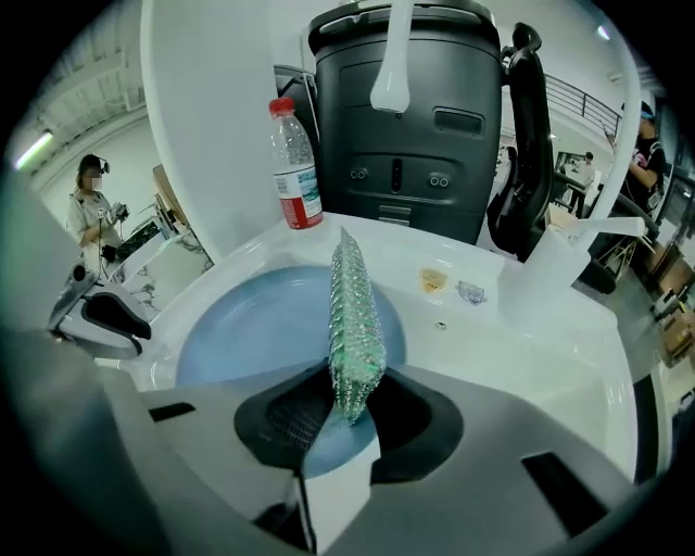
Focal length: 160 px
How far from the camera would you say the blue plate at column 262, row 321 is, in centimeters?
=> 20.5 centimeters.
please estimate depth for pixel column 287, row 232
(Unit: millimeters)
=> It's roughly 312 millimeters from the lens.
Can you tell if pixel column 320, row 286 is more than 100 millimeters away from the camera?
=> yes
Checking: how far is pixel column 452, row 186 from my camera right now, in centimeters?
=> I'd estimate 36.8 centimeters.
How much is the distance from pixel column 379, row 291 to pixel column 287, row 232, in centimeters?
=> I'd say 22.6 centimeters.
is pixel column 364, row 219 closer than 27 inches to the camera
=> yes
